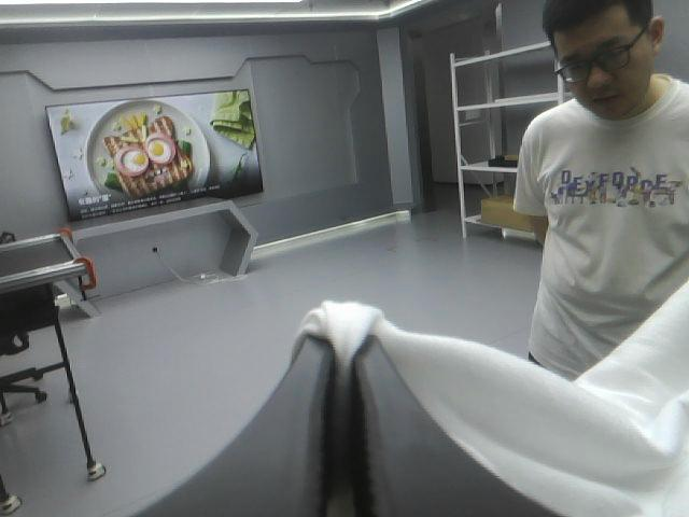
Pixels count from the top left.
Question: Is pixel (573, 67) nearer to the point the photo was taken from than pixel (508, 26)?
Answer: Yes

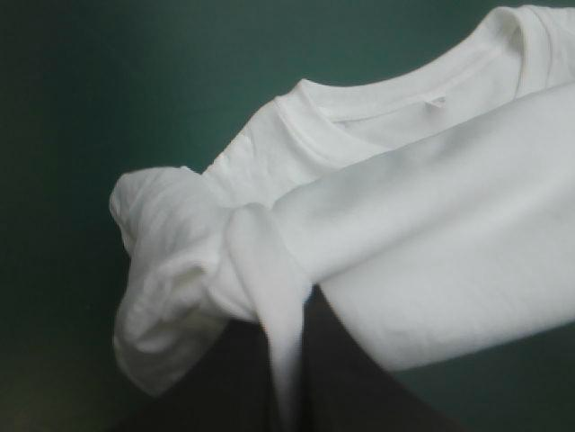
Question: Is pixel (353, 361) nearer to the point the photo was taken from than pixel (169, 85)?
Answer: Yes

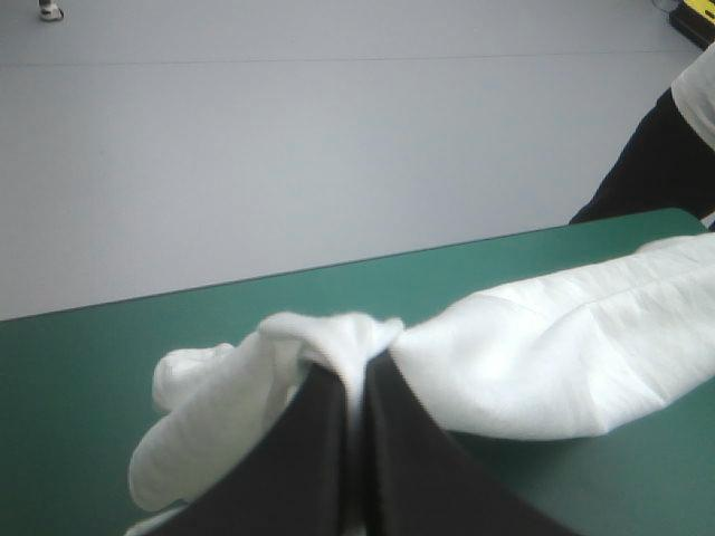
Question: Is pixel (48, 431) nearer to the point the photo was taken from than pixel (298, 430)?
Answer: No

